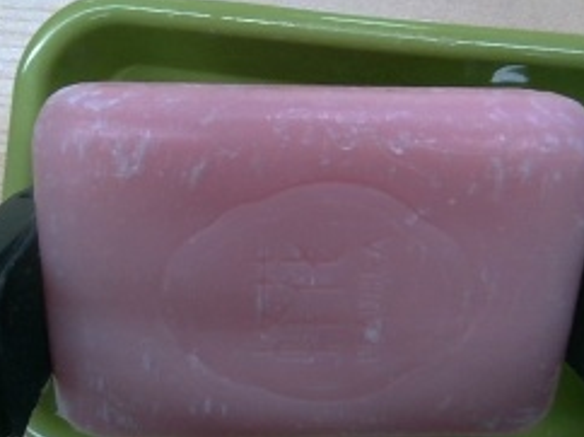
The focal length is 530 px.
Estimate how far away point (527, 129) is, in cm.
6.7
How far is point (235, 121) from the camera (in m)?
0.065
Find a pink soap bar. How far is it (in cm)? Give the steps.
Pixel: (314, 242)
Opposite edges: (44, 261), (582, 261)
Size in the image = 582 - 44 = 538 px
True size ~ 7.5 cm
Distance from the camera = focal length * true size / size in the image = 530 * 7.5 / 538 = 7.4 cm
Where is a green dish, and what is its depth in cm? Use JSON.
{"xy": [121, 37], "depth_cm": 10.0}
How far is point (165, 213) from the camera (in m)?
0.067
